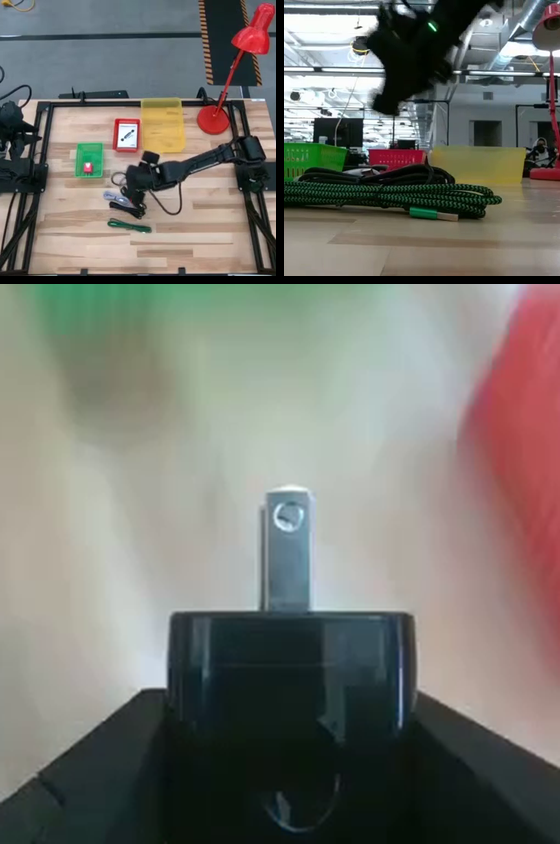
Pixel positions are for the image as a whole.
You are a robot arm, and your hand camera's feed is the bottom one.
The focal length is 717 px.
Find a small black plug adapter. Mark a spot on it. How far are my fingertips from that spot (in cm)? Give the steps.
Where the fingertips would meet: pixel (285, 715), depth ~ 10.9 cm
Small black plug adapter: pixel (293, 755), depth ~ 9.0 cm
Forward = object depth - fingertip depth = 9.0 - 10.9 = -1.9 cm
Right of the fingertips ~ -0.1 cm
Down from the fingertips ~ 0.2 cm
Distance = sqrt(forward**2 + right**2 + down**2) = sqrt((-1.9)**2 + (-0.1)**2 + 0.2**2) = 1.9 cm
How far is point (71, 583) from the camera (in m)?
0.186
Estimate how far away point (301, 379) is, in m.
0.222
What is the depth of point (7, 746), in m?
0.171
